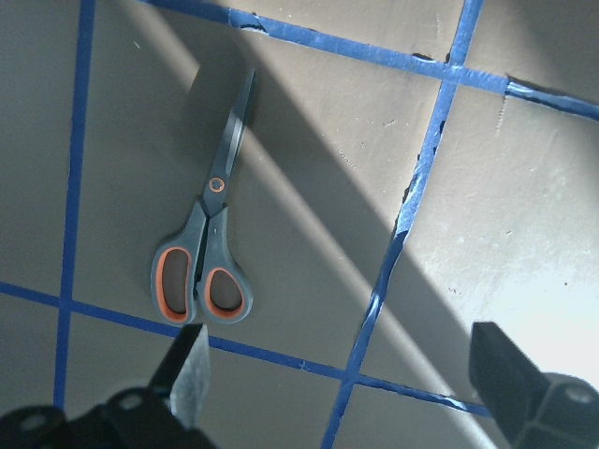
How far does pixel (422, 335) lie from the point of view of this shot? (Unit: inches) Close to 13 inches.
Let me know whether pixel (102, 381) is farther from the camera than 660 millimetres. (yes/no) No
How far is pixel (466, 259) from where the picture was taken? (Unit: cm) Somewhere near 31 centimetres.
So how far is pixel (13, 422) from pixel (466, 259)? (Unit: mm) I get 282 millimetres.
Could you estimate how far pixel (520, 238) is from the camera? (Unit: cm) Somewhere near 30 centimetres.
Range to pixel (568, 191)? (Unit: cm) I'd say 29 centimetres.
